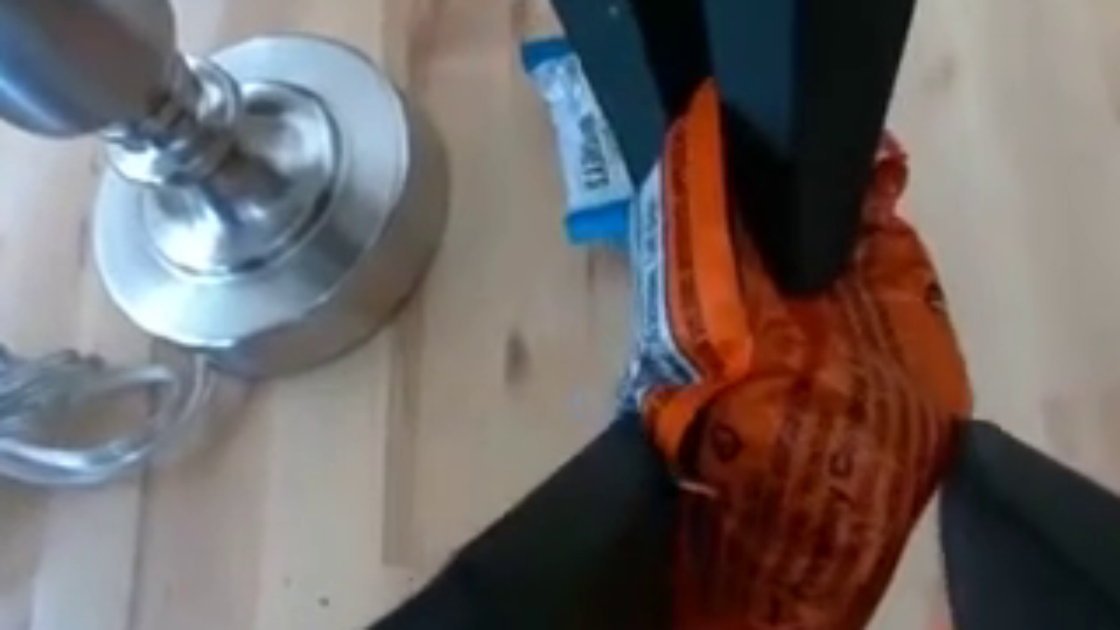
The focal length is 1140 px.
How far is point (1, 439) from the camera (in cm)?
40.3
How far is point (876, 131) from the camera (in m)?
0.112
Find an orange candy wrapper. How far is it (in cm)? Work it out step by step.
Position in the image: (799, 393)
Edges: (651, 437), (948, 443)
Size in the image = sqrt((948 - 651)**2 + (443 - 437)**2) = 297 px
Actual size ~ 2.6 cm
Distance from the camera = focal length * actual size / size in the image = 1140 * 2.6 / 297 = 10.0 cm
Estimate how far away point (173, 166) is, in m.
0.373
